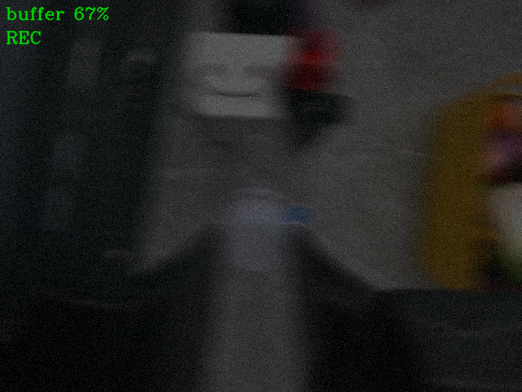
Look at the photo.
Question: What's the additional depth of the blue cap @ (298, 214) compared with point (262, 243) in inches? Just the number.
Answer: 11.9

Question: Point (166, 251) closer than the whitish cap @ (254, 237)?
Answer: no

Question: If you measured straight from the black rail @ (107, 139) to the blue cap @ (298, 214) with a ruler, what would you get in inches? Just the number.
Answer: 10.2

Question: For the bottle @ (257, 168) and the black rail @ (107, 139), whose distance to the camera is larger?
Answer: black rail

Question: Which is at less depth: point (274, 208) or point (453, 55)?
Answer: point (274, 208)

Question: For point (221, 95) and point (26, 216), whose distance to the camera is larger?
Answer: point (26, 216)

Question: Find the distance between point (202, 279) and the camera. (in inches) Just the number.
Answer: 4.0

